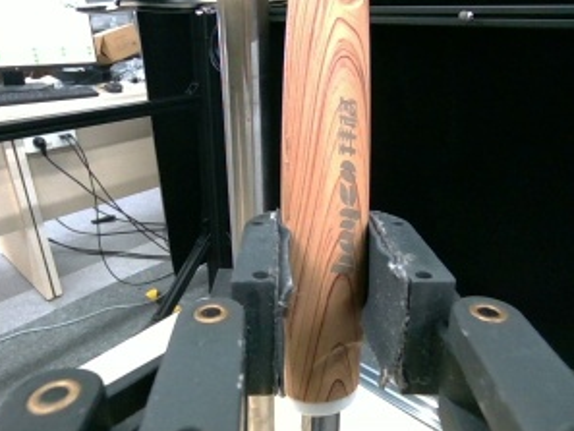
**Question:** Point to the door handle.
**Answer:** I can't spot any door handle.

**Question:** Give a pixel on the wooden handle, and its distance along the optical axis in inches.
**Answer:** [325, 178], 3.9 inches

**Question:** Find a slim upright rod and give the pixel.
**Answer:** [242, 109]

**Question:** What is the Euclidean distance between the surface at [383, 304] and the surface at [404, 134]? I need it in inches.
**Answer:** The vector from the surface at [383, 304] to the surface at [404, 134] has a length of 39.9 inches.

